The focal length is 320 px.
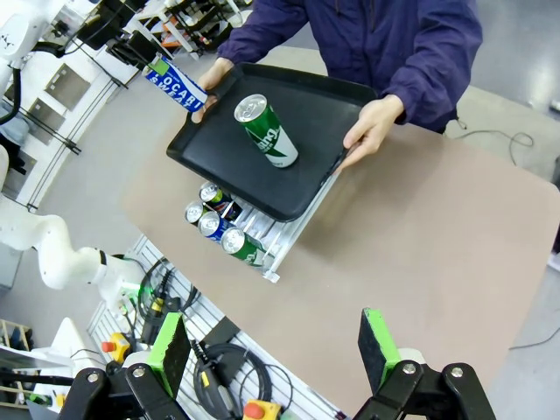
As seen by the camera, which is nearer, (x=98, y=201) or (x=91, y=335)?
(x=91, y=335)

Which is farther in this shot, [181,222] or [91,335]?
[91,335]

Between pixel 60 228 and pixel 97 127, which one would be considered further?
pixel 97 127

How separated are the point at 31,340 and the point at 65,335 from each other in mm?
2640

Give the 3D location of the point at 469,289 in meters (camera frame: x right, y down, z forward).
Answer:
(0.340, 0.126, 0.497)

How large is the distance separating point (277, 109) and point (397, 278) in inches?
16.29

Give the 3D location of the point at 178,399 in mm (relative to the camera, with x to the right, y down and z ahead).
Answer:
(-305, 531, 803)

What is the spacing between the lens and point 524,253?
0.470m

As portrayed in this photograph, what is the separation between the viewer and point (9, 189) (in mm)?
3245

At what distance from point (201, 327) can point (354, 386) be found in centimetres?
50.9

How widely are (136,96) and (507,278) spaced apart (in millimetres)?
3861

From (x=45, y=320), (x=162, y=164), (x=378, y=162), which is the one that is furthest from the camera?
(x=45, y=320)

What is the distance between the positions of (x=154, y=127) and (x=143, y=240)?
2060 millimetres

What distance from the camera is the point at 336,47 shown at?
27.79 inches

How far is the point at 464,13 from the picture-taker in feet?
1.457

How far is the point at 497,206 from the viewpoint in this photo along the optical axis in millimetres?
526

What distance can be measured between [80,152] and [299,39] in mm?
3019

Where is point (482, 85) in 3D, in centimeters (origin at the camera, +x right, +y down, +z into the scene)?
(125.5, -83.6, 158.1)

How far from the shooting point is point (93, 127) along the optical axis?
11.836ft

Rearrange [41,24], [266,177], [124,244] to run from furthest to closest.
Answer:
[124,244] > [266,177] > [41,24]

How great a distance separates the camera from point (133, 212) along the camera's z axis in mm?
974

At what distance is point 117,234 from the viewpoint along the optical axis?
2.452 metres

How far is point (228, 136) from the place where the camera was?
674mm
